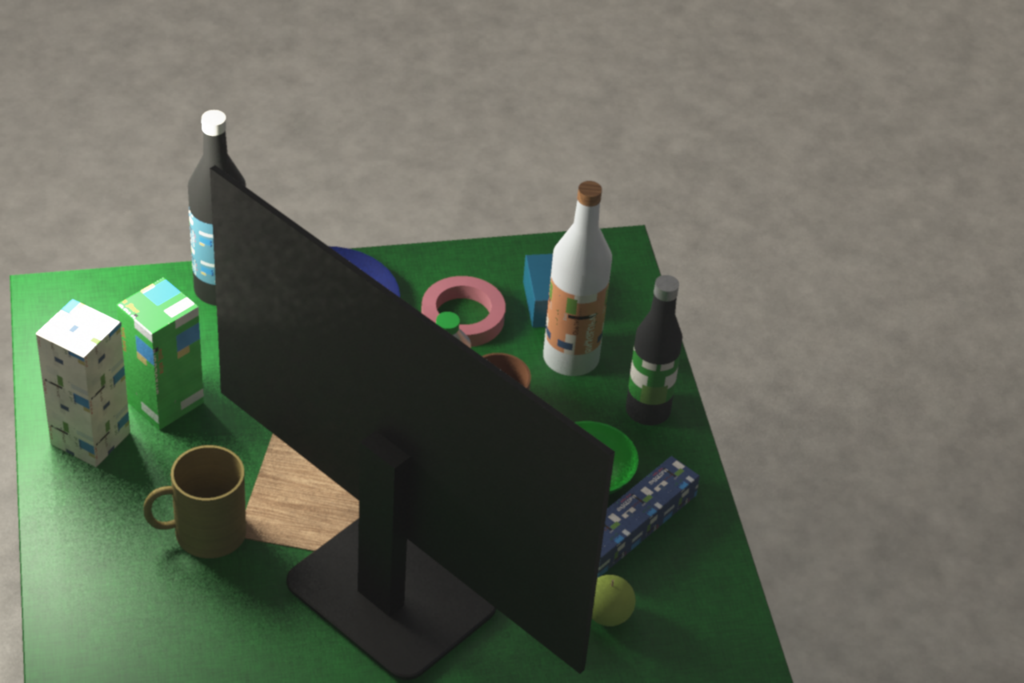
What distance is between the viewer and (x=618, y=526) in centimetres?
276.0

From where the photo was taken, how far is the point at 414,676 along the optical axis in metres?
2.622

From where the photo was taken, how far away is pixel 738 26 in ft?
16.131

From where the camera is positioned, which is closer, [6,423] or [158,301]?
[158,301]

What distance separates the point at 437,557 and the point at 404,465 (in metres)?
0.140

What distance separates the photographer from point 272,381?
103.90 inches

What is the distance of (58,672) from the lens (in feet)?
8.552

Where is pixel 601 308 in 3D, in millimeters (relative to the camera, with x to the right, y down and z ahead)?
(116, -43, 2920)

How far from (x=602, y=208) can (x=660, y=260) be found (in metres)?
0.181

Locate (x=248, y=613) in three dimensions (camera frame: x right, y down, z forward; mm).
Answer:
(-316, 326, 2683)

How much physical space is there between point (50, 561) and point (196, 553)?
0.580ft

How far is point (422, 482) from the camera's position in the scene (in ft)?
8.238

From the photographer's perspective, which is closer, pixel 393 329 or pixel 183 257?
pixel 393 329

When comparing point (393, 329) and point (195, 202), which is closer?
point (393, 329)

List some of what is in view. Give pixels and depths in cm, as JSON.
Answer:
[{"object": "bottle", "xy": [578, 289], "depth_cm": 287.7}]

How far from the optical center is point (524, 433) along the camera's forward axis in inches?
90.97

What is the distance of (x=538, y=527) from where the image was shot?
2.387 meters

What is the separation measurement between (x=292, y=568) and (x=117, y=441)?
1.010ft
